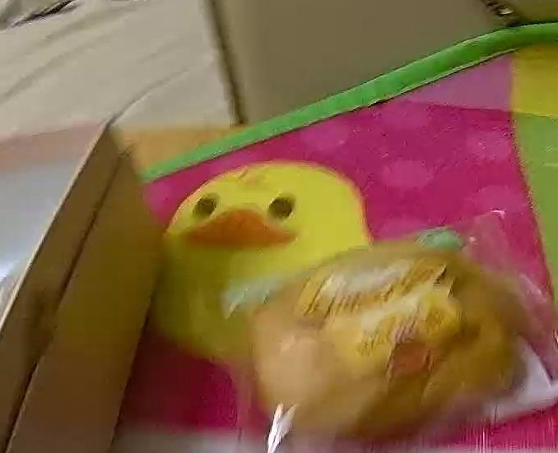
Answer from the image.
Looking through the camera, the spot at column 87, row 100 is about 58.0 centimeters away.
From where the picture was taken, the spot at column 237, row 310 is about 22.7 centimeters away.
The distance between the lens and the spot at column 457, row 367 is 15.9 centimeters.
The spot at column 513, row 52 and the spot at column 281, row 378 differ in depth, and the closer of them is the spot at column 281, row 378.
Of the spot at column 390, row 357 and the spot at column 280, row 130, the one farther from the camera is the spot at column 280, row 130.
